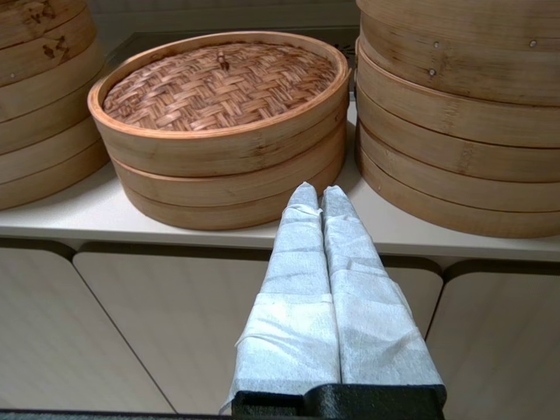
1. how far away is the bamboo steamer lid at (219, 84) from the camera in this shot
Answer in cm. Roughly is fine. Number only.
39
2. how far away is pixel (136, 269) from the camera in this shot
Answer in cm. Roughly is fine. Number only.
45
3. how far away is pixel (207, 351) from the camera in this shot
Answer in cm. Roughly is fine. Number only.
58
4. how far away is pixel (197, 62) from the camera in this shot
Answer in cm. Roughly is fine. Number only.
43
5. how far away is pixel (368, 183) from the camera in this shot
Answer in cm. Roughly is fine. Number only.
40
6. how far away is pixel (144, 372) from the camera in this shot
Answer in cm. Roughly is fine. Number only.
69
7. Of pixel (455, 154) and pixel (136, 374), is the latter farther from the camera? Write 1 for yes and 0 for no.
1
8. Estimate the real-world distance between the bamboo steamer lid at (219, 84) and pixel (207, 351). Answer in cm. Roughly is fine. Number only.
40
